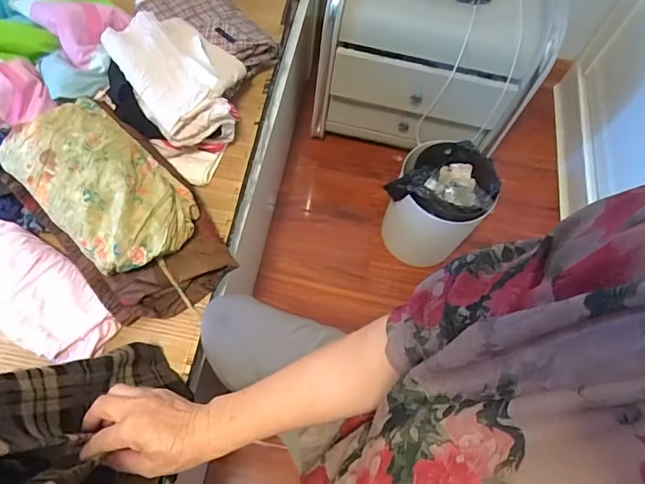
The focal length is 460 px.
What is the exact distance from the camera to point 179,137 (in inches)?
29.20

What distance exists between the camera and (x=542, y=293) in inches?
10.20

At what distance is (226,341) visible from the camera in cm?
62.8

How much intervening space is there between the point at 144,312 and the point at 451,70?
0.827 metres

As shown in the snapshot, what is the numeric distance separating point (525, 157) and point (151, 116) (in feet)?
3.575

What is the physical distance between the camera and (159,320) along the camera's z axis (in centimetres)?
66.5

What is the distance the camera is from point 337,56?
1.050 meters

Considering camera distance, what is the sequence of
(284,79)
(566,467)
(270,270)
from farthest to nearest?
(270,270)
(284,79)
(566,467)

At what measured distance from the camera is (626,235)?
0.756 feet

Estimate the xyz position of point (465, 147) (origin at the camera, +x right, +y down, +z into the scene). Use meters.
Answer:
(0.328, -0.219, 1.098)

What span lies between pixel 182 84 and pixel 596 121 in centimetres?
133.1

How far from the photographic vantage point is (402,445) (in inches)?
11.61

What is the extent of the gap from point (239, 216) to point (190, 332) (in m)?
0.217

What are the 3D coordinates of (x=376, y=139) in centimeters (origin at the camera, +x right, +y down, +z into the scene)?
(15.0, -28.7, 131.0)

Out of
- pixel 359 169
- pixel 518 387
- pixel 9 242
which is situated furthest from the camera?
pixel 359 169

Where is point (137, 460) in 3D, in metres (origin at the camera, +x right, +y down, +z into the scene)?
(-0.175, 0.206, 0.426)

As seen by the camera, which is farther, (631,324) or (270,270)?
(270,270)

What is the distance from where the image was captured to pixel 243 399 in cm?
44.6

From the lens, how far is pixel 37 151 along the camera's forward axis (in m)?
0.620

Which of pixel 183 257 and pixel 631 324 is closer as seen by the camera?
pixel 631 324

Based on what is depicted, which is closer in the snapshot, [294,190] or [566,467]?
[566,467]

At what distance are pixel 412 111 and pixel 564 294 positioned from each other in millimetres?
961

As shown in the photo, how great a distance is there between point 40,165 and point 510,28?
0.958 meters
